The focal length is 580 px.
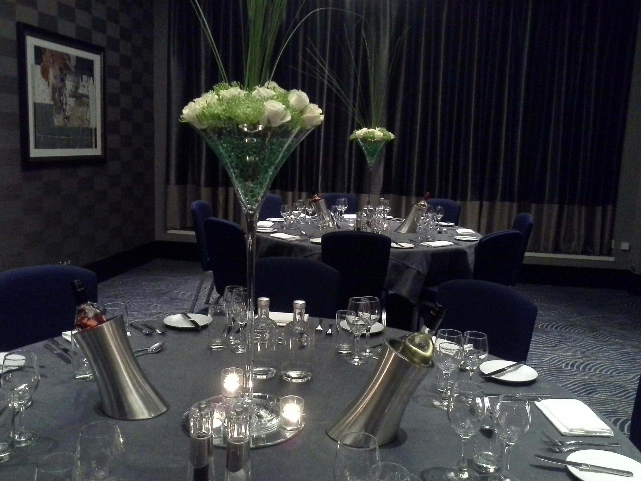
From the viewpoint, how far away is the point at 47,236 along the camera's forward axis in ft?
15.6

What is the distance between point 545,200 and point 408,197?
1373mm

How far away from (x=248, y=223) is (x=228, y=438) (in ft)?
1.86

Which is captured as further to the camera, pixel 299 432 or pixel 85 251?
pixel 85 251

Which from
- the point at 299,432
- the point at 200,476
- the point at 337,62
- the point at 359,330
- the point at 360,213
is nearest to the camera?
the point at 200,476

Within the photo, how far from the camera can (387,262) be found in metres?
3.24

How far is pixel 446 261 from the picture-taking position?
11.7ft

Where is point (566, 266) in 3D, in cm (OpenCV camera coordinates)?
(250, 26, 589)

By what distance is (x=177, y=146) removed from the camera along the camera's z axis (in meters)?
6.32

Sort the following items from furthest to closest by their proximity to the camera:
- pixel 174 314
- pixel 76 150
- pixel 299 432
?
pixel 76 150 > pixel 174 314 > pixel 299 432

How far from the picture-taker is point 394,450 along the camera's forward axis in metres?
1.22

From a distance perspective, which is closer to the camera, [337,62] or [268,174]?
[268,174]

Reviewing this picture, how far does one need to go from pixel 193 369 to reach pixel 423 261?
6.90 feet

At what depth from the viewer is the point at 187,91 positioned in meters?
6.25

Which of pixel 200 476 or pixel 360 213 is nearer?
pixel 200 476

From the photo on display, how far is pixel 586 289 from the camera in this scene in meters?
5.77

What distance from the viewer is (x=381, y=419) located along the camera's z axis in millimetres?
1229

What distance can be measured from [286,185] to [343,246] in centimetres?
315

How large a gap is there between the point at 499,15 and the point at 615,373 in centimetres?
365

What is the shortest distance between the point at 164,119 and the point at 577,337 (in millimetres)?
4683

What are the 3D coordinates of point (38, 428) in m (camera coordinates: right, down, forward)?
(-0.61, 0.41, 1.25)

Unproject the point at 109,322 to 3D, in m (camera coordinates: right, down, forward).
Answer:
(-0.47, 0.18, 1.30)

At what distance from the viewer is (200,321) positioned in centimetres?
196
